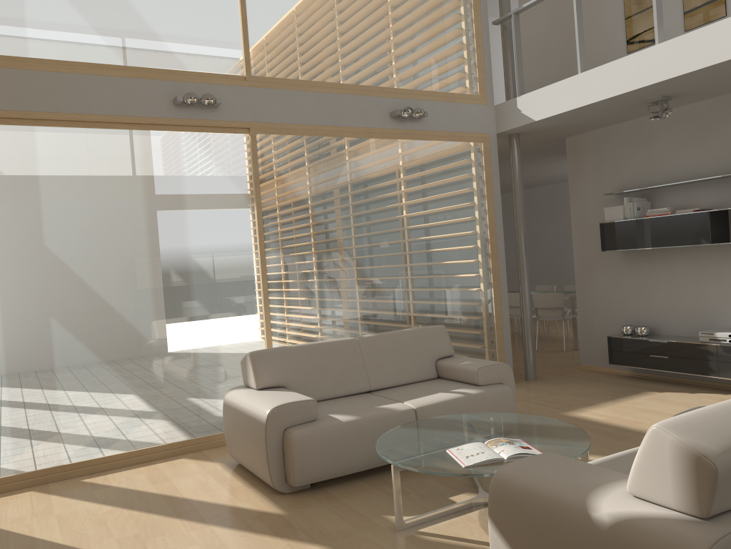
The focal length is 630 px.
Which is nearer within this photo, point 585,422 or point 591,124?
point 585,422

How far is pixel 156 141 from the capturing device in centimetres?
506

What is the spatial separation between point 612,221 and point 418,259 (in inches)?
82.3

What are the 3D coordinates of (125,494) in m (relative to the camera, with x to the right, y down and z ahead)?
(-1.60, 1.47, 4.24)

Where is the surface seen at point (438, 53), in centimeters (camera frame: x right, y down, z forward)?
(74, -225, 645)

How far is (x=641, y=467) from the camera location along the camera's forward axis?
2.06 m

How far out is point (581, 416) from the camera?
210 inches

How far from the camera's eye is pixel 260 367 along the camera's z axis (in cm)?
454

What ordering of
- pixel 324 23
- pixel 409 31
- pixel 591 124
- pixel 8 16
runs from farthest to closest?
pixel 591 124, pixel 409 31, pixel 324 23, pixel 8 16

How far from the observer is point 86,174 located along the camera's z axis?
4801 mm

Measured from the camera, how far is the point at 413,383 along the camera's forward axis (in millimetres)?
5087

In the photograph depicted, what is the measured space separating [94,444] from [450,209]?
12.8 ft

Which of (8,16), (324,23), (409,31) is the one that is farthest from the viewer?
(409,31)

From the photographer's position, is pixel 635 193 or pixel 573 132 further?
pixel 573 132

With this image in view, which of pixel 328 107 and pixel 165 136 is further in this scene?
pixel 328 107

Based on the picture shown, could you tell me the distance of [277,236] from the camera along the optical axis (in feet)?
18.1

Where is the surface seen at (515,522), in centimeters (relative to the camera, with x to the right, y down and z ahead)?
(56, 93, 238)

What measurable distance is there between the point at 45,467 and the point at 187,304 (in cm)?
155

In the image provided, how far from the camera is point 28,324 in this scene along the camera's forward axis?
458 centimetres

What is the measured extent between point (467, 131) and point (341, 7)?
177cm

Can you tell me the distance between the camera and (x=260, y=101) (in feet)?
18.0

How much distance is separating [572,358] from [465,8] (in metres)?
4.45

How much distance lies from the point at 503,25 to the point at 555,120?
133 centimetres
